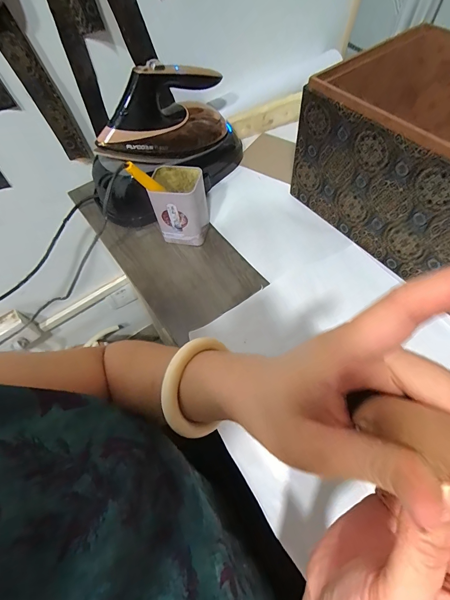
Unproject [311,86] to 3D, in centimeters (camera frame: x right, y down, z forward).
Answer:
(11.7, -28.8, 42.1)

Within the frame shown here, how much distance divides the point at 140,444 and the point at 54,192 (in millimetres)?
504

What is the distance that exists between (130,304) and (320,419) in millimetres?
887

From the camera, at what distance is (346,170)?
1.496ft

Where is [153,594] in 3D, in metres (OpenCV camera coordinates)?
(-0.040, 0.166, 0.197)

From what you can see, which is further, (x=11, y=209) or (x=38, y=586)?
(x=11, y=209)

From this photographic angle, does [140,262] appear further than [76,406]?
Yes

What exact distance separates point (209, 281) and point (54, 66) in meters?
0.440

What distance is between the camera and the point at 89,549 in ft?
0.611

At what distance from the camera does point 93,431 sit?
24.0 centimetres

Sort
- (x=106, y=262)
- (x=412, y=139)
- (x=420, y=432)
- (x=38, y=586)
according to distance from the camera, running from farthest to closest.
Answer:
(x=106, y=262), (x=412, y=139), (x=38, y=586), (x=420, y=432)

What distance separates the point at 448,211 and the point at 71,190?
1.943 ft

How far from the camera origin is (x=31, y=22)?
389 mm

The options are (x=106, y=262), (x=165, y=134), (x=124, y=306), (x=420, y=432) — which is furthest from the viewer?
(x=124, y=306)

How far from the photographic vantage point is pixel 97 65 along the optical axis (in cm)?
48.8

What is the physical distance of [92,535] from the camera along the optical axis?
0.191 meters

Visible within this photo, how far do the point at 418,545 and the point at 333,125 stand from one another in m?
0.451

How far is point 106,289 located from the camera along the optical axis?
0.852m

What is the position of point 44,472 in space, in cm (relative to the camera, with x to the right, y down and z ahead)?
(-10.5, 9.9, 19.9)

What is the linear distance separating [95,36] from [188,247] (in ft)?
1.023

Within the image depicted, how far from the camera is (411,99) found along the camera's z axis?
54.6 centimetres

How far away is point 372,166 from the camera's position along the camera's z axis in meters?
0.416

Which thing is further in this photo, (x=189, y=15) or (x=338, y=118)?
(x=189, y=15)
